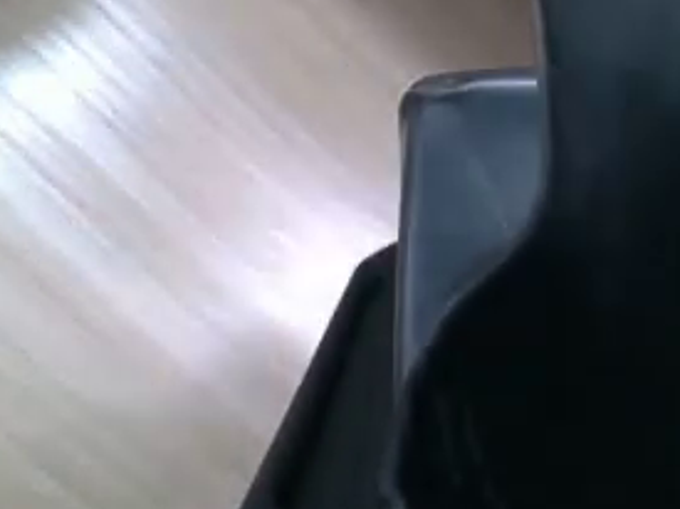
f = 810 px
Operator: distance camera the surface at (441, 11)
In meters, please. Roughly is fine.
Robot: Its depth is about 0.33m.
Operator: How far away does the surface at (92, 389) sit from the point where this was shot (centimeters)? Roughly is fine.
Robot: Approximately 27cm.
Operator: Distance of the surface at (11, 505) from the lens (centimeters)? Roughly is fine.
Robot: The depth is 25cm.
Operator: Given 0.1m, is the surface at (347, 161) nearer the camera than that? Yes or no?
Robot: No.
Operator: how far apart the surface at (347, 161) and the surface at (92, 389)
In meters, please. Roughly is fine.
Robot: About 0.12m.
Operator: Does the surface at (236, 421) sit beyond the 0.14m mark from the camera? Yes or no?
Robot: Yes.
